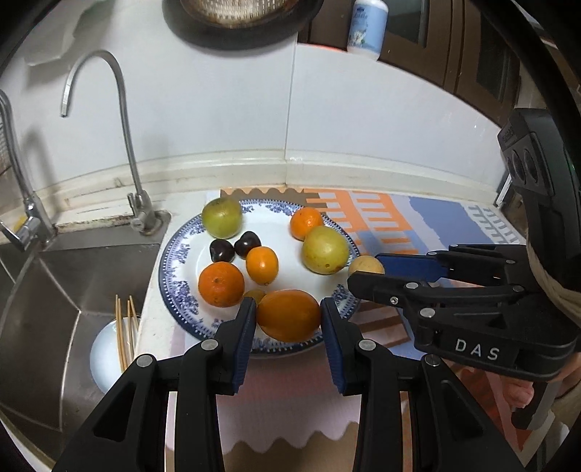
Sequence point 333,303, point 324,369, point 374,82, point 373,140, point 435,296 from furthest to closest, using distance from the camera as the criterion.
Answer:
point 373,140
point 374,82
point 324,369
point 333,303
point 435,296

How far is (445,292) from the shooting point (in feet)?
0.280

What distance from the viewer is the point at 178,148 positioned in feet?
1.021

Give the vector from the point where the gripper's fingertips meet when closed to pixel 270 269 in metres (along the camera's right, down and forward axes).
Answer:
(-0.016, -0.014, 0.078)

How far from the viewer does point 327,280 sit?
0.738ft

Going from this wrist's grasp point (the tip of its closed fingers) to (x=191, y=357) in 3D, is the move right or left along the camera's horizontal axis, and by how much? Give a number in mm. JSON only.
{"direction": "left", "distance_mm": 34}

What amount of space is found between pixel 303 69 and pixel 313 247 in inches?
10.66

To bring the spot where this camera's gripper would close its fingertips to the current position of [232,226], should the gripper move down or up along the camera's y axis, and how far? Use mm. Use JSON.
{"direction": "up", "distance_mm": 58}

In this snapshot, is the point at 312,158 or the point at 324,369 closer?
the point at 324,369

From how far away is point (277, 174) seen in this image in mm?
364

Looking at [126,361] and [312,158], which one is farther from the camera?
[312,158]

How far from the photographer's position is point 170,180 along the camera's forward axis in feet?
1.091

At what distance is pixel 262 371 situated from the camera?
0.157 m

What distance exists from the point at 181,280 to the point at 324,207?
232 millimetres

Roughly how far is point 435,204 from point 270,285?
1.331 ft

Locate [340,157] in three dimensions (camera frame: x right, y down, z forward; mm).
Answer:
(96, -163, 374)

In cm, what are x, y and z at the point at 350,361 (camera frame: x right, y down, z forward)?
(2.3, 4.1, 7.1)

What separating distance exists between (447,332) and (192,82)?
1.262 ft

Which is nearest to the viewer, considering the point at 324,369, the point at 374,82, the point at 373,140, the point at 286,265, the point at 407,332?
the point at 324,369

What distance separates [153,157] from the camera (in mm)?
309

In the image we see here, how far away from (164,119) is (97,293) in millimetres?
343

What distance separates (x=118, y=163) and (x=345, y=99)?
0.409 meters

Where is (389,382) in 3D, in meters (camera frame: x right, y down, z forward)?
(0.032, 0.043, 0.055)

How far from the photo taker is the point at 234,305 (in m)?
0.190

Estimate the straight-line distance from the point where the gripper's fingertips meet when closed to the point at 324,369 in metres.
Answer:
0.079

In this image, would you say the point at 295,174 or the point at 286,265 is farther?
the point at 295,174

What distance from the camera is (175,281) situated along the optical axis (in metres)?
0.198
